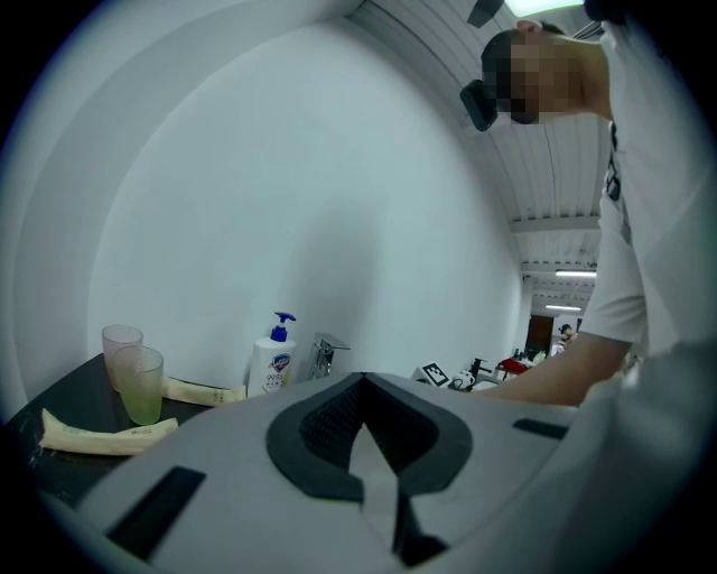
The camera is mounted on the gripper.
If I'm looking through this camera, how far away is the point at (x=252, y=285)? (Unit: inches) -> 13.1
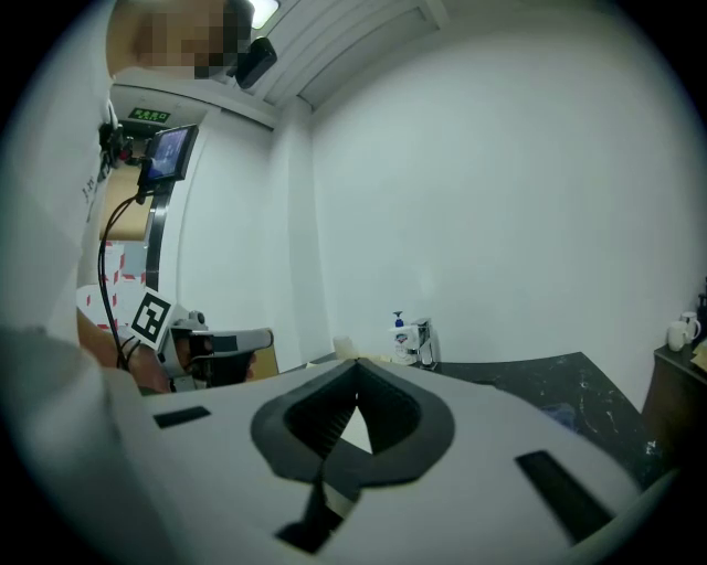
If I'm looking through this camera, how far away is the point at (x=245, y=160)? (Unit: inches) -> 40.2
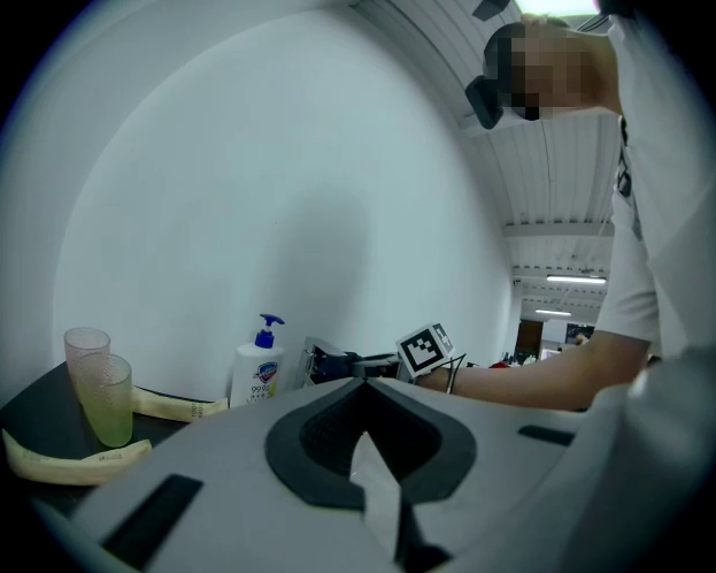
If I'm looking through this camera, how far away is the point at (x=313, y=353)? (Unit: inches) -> 12.2
